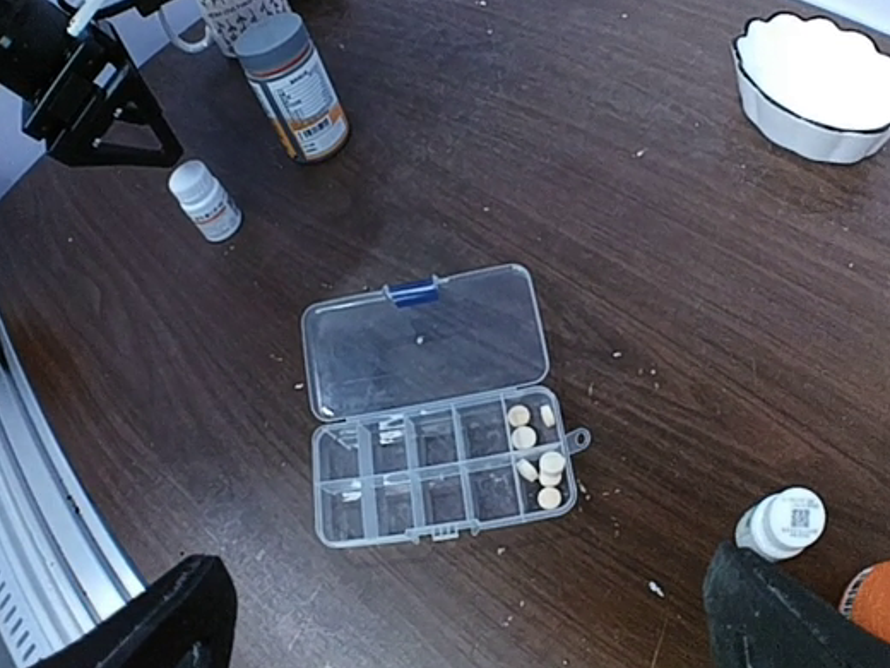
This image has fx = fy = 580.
In image terms, to be aligned with the gripper, the grey cap near 278,38 must travel to the right.
For horizontal centring in the image, the white bottle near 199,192 has to move to the right.
Considering only the image's vertical axis, the way the white bottle lies from the grey cap near 278,38 is down.
